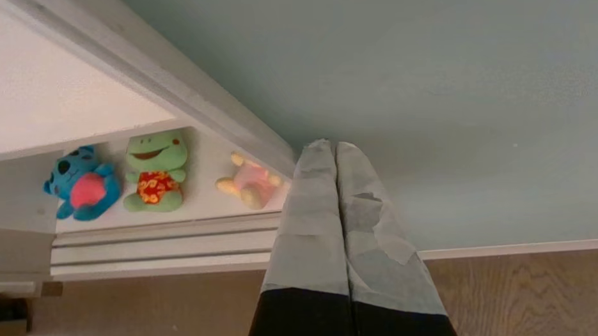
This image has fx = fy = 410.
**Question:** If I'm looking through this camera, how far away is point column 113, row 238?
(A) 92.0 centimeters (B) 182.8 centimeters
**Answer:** (A)

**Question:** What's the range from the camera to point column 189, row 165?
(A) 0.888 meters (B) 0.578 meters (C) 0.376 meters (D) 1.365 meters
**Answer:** (A)

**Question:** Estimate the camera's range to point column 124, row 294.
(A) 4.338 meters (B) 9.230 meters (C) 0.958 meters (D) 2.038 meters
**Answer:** (C)

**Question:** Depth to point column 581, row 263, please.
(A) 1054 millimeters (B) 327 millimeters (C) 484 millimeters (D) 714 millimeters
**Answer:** (D)

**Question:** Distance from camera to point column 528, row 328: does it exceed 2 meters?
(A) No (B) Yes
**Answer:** (A)

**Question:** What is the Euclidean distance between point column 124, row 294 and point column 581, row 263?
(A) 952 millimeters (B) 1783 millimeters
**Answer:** (A)

